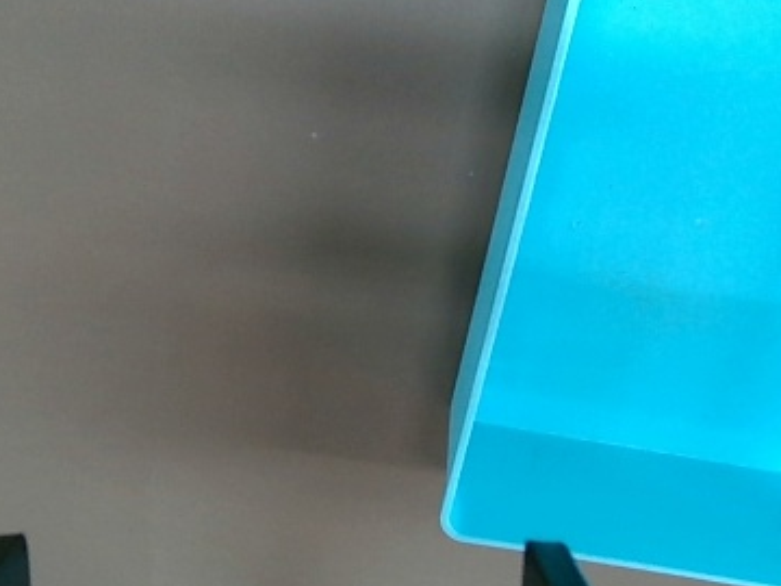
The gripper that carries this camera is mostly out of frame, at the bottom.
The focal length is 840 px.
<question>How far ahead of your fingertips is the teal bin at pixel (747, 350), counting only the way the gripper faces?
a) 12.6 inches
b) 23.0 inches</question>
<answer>a) 12.6 inches</answer>
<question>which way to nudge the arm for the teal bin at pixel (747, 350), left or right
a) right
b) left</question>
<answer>a) right</answer>
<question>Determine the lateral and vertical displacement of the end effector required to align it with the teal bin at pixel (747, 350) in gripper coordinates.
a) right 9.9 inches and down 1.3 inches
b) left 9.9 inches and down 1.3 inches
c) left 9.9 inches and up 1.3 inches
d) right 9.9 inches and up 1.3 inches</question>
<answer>a) right 9.9 inches and down 1.3 inches</answer>
